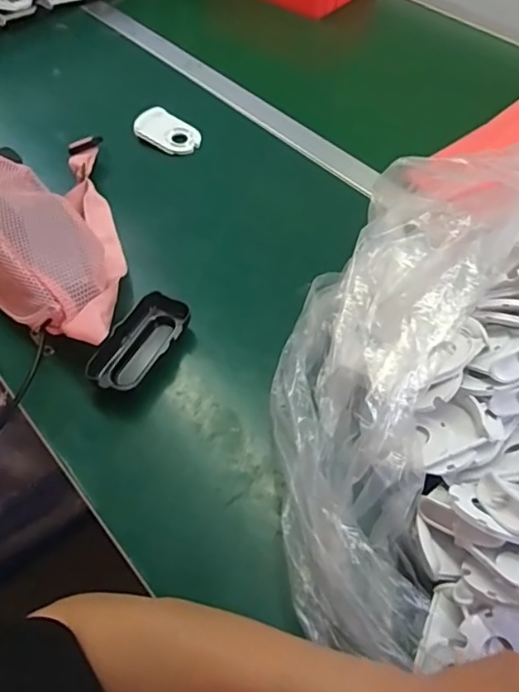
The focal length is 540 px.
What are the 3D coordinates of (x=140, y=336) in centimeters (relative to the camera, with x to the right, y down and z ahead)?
(-11.1, -0.9, 51.1)

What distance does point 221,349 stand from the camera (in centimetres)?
53.0

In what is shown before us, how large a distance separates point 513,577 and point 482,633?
0.049m

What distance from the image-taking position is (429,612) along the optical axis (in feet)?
1.194

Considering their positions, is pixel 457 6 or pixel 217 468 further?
pixel 457 6

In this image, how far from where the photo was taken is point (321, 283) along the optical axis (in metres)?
0.516

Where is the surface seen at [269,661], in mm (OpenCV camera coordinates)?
(5, 180, 309)

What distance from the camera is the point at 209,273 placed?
599mm

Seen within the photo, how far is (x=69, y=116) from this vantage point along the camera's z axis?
73.8cm

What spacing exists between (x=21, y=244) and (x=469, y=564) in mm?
450

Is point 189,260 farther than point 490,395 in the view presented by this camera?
Yes

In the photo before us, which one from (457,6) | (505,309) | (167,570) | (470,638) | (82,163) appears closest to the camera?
(470,638)

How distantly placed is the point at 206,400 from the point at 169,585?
0.516 ft

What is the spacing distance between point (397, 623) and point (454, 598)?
45mm

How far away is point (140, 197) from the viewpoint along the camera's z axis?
65.1 centimetres

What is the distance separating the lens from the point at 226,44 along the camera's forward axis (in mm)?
1186

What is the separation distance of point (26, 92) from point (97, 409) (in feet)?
1.849

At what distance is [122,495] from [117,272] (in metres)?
0.223

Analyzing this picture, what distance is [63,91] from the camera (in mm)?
780

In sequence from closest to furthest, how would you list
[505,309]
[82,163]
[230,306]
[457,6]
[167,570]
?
[167,570] < [505,309] < [230,306] < [82,163] < [457,6]

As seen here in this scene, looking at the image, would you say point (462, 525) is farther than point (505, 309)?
No

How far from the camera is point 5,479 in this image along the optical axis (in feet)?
3.342

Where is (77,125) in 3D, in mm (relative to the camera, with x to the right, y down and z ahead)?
(-242, -294, 722)
